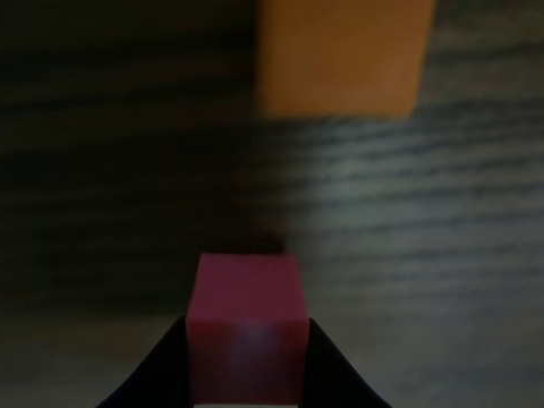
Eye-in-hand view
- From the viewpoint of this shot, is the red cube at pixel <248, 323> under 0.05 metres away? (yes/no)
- No
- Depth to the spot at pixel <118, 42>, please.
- 7.9 centimetres, roughly.
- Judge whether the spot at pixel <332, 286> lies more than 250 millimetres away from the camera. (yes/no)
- No
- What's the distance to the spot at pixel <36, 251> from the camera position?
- I'd estimate 9.6 centimetres.
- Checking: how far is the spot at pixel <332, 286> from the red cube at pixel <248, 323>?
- About 4.3 centimetres, straight-line.
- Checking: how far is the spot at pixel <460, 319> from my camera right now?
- 12.4 centimetres, roughly.
